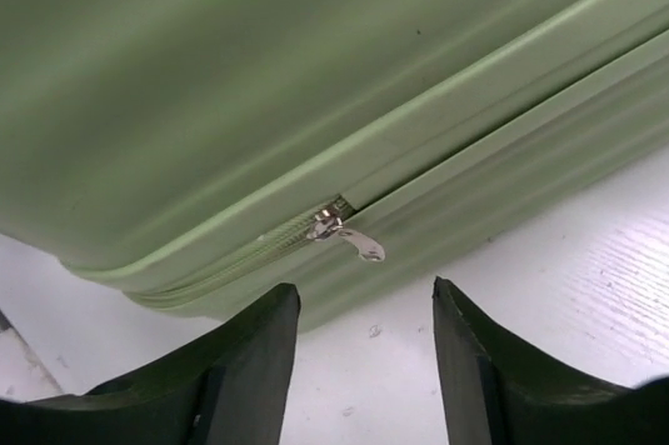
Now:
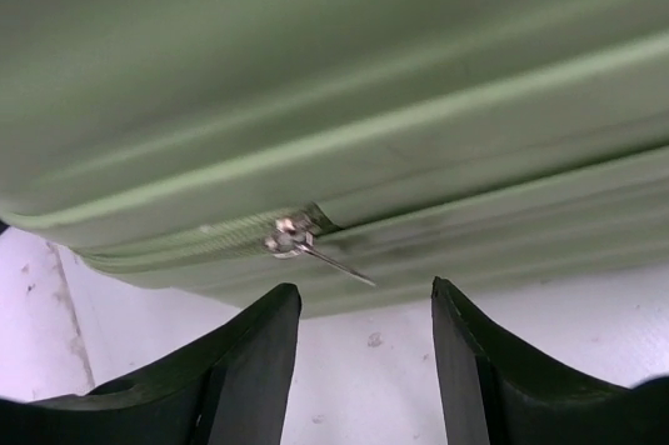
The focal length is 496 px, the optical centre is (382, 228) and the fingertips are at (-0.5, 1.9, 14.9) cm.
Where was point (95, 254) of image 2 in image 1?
[168, 289]
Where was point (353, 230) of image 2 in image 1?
[366, 209]
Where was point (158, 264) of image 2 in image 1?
[225, 279]
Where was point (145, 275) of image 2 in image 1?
[211, 295]
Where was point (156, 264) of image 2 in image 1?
[224, 279]
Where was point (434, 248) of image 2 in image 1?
[424, 215]
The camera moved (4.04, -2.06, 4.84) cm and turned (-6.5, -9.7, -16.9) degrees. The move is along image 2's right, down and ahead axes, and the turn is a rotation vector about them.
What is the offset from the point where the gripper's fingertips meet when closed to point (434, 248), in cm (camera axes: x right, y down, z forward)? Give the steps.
Same point in image 1: (424, 215)
Lens distortion: small
With the camera's turn undone = (424, 215) rotated by (6.5, 9.7, 16.9) degrees = (521, 184)
Parallax in x = 521 − 434 = 87 px
Pixels from centre = 521 − 382 = 139 px
Depth = (focal length × move right − pixels from centre × move ahead) ÷ parallax = (496 × 4.04 − 139 × 4.84) ÷ 87 = (2003.84 − 672.76) ÷ 87 = 1331.08 ÷ 87 = 15.3 cm
Right of the camera = (x − centre x) × depth ÷ focal length = (434 − 382) × 15.3 ÷ 496 = 1.6 cm
Down from the camera = (y − centre y) × depth ÷ focal length = (248 − 228) × 15.3 ÷ 496 = 0.6 cm
Offset = (right, down, depth) − fingertips = (1.6, 0.6, 15.3) − (-0.5, 1.9, 14.9) = (2.1, -1.3, 0.4) cm
Between the fingers? maybe
